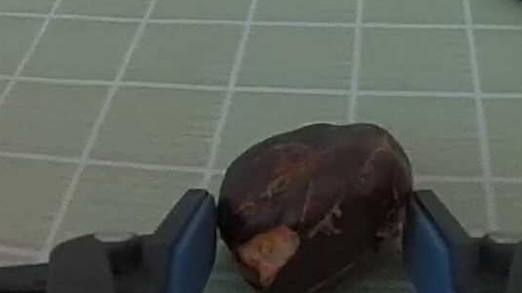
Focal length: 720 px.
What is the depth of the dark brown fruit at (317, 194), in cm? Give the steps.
Actual size ≈ 3.7 cm
Edges: (239, 264), (388, 132)
Size in the image = √((388 − 239)² + (264 − 132)²) = 199 px
Distance = focal length × actual size / size in the image = 720 × 3.7 / 199 = 13.4 cm
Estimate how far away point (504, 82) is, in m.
0.204
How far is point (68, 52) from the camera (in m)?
0.223
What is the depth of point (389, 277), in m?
0.153
